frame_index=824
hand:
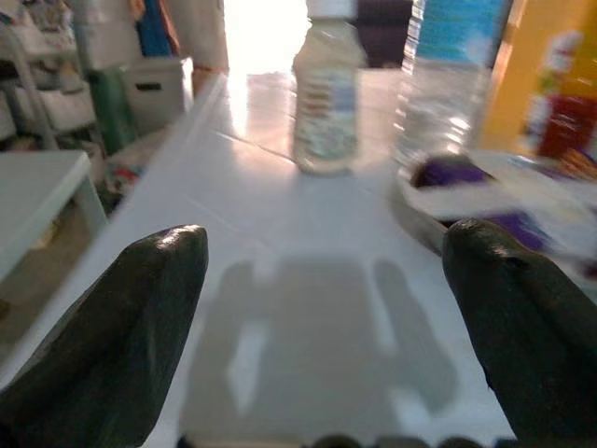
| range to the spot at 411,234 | 249 millimetres |
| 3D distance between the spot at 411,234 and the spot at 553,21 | 211 millimetres |
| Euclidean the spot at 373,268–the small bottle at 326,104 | 143 millimetres |
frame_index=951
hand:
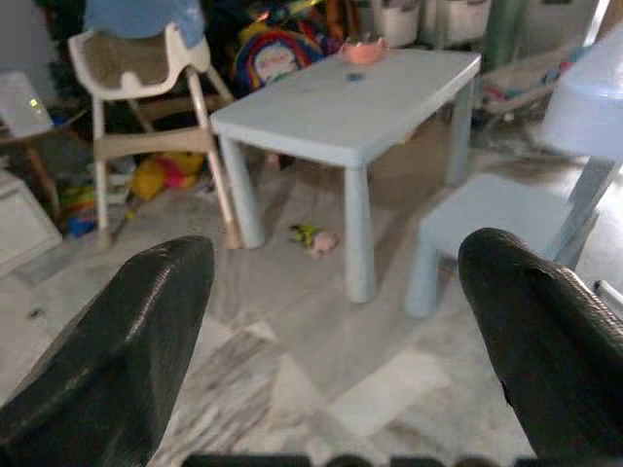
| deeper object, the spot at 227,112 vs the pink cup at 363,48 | the pink cup at 363,48 |
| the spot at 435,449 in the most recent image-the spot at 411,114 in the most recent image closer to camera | the spot at 435,449 in the most recent image |
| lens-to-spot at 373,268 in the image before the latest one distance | 218 millimetres |
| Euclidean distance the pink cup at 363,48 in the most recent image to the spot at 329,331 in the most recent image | 873 millimetres |
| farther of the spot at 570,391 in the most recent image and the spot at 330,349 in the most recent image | the spot at 330,349 in the most recent image |
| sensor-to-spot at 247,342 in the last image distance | 1023 millimetres |
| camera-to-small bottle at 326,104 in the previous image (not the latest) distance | 297 millimetres |
